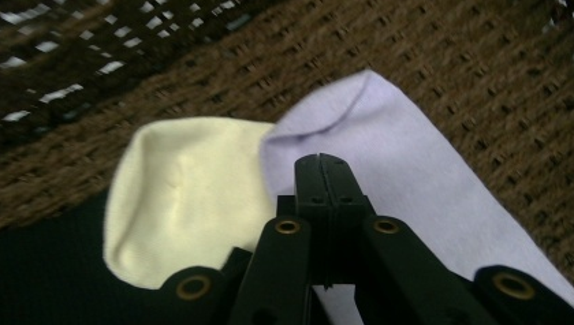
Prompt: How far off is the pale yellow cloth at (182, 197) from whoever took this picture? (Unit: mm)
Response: Around 130 millimetres

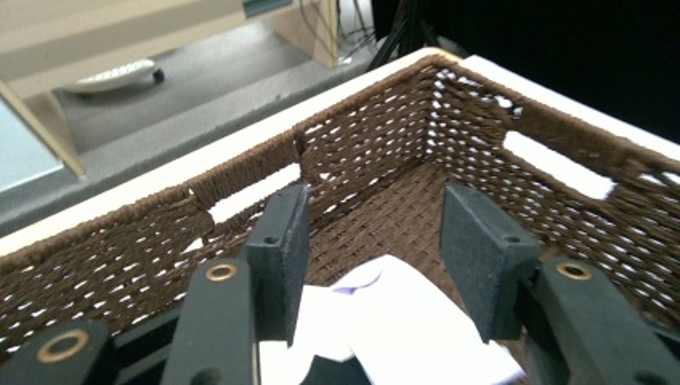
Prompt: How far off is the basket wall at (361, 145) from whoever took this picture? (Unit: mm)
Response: Around 305 millimetres

